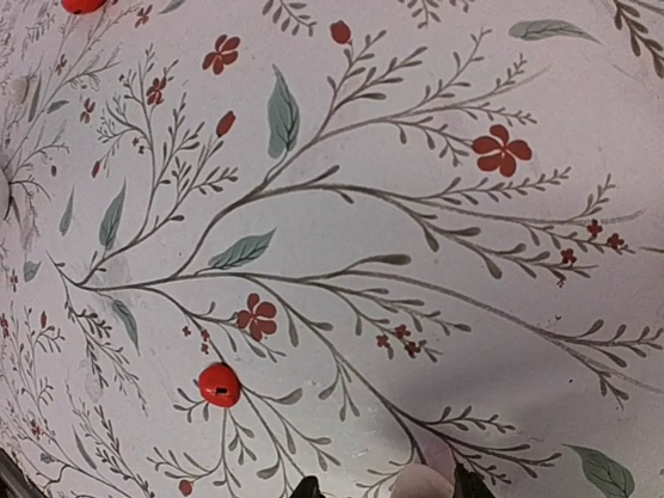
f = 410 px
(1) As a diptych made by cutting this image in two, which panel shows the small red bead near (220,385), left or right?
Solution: left
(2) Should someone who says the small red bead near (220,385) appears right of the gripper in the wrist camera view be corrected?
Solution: yes
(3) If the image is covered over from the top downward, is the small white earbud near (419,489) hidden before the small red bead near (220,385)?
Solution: no
